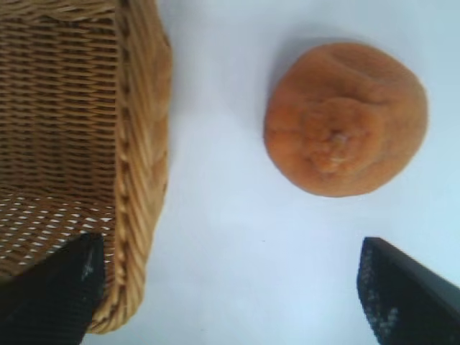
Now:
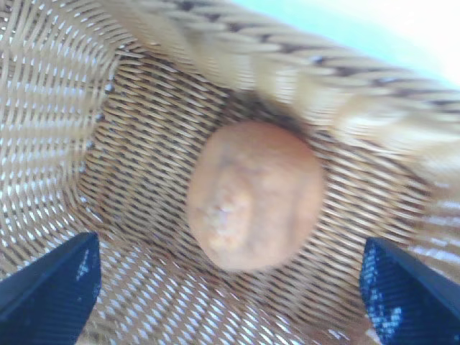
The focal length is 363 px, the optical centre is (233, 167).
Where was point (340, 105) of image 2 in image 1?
out of view
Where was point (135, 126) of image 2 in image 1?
out of view
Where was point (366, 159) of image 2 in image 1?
[88, 29]
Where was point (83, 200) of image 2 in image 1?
out of view
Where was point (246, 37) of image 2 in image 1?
out of view
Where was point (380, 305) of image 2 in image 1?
on the gripper
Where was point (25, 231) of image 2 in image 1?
out of view
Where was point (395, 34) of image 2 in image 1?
out of view
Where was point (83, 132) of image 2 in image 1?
out of view
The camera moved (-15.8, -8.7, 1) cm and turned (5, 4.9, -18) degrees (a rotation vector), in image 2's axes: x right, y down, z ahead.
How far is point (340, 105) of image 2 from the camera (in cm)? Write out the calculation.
Match in image 1: out of view, so can't triangulate
Estimated depth ≈ 16.5 cm
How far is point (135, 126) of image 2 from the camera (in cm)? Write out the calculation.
Match in image 1: out of view, so can't triangulate
Estimated depth ≈ 24.4 cm
